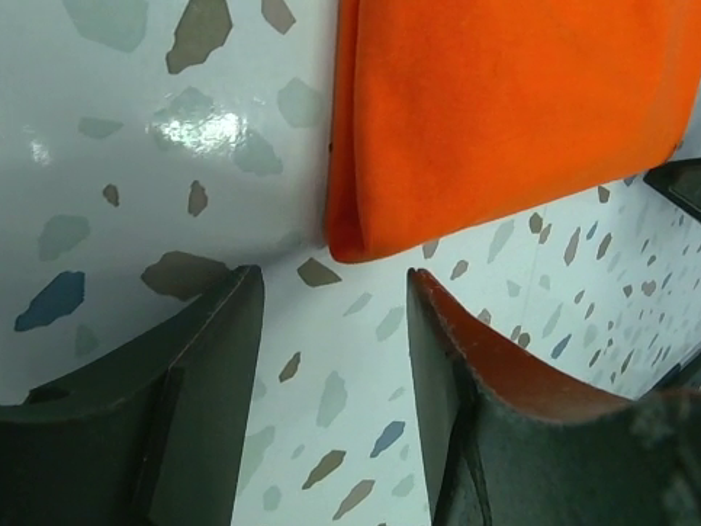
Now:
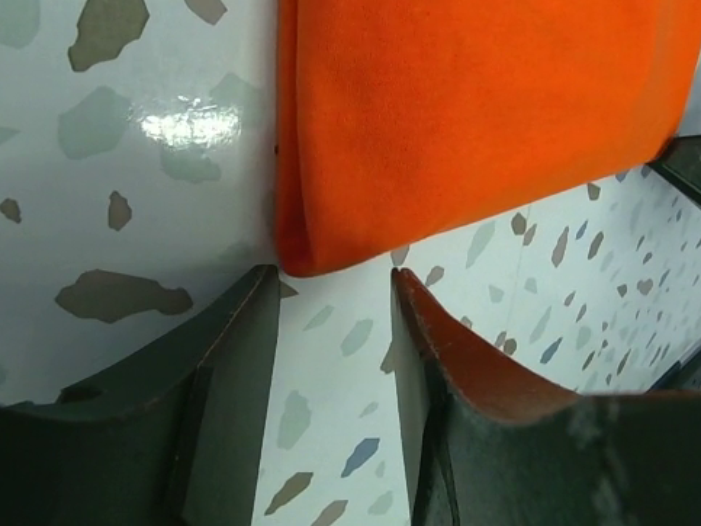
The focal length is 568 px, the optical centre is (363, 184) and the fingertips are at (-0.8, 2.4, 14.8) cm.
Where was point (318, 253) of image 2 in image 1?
[369, 241]
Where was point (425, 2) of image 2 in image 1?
[470, 17]
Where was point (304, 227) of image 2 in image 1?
[356, 217]
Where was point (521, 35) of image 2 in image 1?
[550, 47]
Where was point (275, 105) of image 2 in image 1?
[331, 107]
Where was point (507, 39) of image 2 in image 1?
[537, 51]
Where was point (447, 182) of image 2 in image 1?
[482, 179]
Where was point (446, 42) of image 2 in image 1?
[486, 53]
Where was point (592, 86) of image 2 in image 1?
[610, 95]
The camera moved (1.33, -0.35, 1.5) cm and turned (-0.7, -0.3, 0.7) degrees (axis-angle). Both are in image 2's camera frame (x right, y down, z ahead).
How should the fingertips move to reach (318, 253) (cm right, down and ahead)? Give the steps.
Same point in image 1: (369, 241)
Lens distortion: small
Without the rotation = (369, 241) rotated by (0.7, 0.3, -0.7) degrees = (373, 234)
Disparity in x = 373 - 318 = 55 px
Pixels from centre = 373 - 363 = 10 px
Depth = (focal length · move right - pixels from centre · move ahead) / disparity = (568 · 1.33 - 10 · 1.5) / 55 = (755.44 - 15) / 55 = 740.44 / 55 = 13.5 cm
Right of the camera = (x - centre x) · depth / focal length = (318 - 363) · 13.5 / 568 = -1.1 cm
Down from the camera = (y - centre y) · depth / focal length = (253 - 184) · 13.5 / 568 = 1.6 cm
From the fingertips = (right, down, depth) - fingertips = (-1.1, 1.6, 13.5) - (-0.8, 2.4, 14.8) = (-0.3, -0.8, -1.3) cm
Between the fingers? maybe
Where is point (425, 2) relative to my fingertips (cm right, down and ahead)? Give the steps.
Same point in image 1: (470, 17)
Lens distortion: small
Without the rotation = (470, 17) rotated by (0.7, 0.3, -0.7) degrees = (471, 8)
Disparity in x = 471 - 425 = 46 px
Pixels from centre = 471 - 363 = 108 px
Depth = (focal length · move right - pixels from centre · move ahead) / disparity = (568 · 1.33 - 108 · 1.5) / 46 = (755.44 - 162) / 46 = 593.44 / 46 = 12.9 cm
Right of the camera = (x - centre x) · depth / focal length = (425 - 363) · 12.9 / 568 = 1.4 cm
Down from the camera = (y - centre y) · depth / focal length = (2 - 184) · 12.9 / 568 = -4.1 cm
From the fingertips = (right, down, depth) - fingertips = (1.4, -4.1, 12.9) - (-0.8, 2.4, 14.8) = (2.2, -6.5, -1.9) cm
Between the fingers? no
